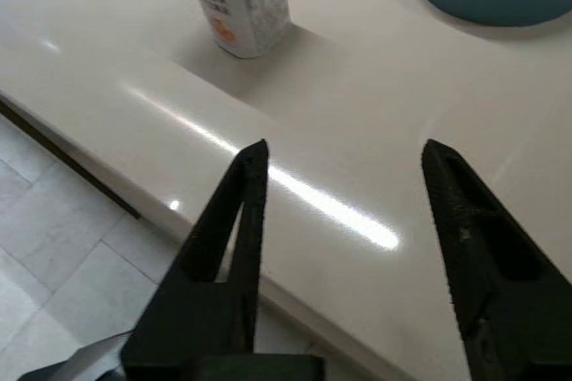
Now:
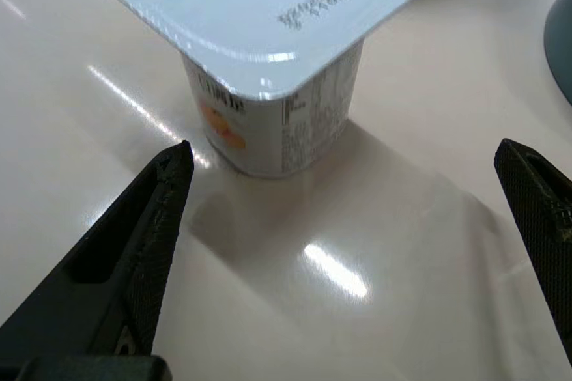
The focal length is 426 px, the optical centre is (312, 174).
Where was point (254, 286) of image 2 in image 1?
[250, 106]
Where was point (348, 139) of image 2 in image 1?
[294, 33]
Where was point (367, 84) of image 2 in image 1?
[304, 3]
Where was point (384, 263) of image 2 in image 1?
[316, 87]
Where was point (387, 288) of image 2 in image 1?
[318, 98]
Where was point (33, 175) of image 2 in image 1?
[131, 77]
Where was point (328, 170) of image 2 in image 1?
[284, 50]
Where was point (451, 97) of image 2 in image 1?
[353, 2]
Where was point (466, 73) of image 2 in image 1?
out of view
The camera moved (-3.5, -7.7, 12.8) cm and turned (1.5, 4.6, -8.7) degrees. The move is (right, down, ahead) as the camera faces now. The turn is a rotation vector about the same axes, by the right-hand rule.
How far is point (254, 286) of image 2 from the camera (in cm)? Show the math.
Same point in image 1: (250, 106)
Lens distortion: small
With the camera's turn undone = (250, 106) rotated by (-1.5, -4.6, 8.7) degrees = (225, 105)
Parallax in y = 105 - 286 = -181 px
Pixels from centre = 105 - 174 = -69 px
Depth = (focal length * move down - pixels from centre * move ahead) / parallax = (426 * (-7.7) - (-69) * 12.8) / (-181) = (-3280.2 - (-883.2)) / (-181) = -2397 / (-181) = 13.2 cm
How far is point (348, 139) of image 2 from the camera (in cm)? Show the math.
Same point in image 1: (294, 33)
Lens distortion: small
With the camera's turn undone = (294, 33) rotated by (-1.5, -4.6, 8.7) degrees = (281, 41)
Parallax in y = 41 - 139 = -98 px
Pixels from centre = 41 - 174 = -133 px
Depth = (focal length * move down - pixels from centre * move ahead) / parallax = (426 * (-7.7) - (-133) * 12.8) / (-98) = (-3280.2 - (-1702.4)) / (-98) = -1577.8 / (-98) = 16.1 cm
